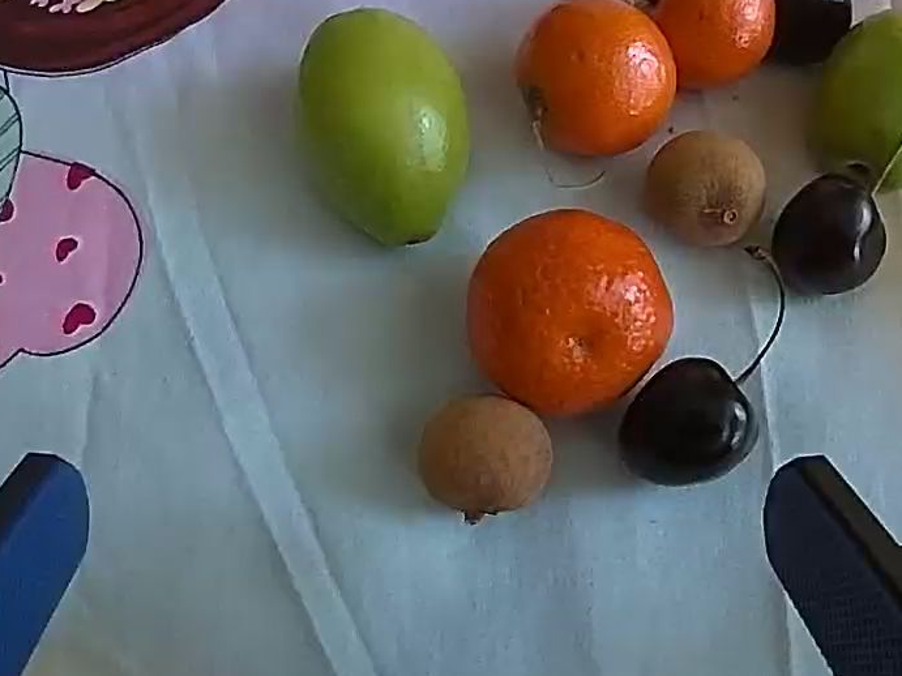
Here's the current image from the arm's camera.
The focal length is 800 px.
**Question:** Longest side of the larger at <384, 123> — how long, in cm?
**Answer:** 5.3 cm

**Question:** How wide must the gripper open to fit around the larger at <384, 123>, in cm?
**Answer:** 3.6 cm

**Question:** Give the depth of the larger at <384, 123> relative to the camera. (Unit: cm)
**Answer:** 16.4 cm

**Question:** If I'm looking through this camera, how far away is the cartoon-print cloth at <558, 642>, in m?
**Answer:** 0.144 m

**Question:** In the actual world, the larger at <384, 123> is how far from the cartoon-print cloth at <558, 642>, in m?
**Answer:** 0.112 m

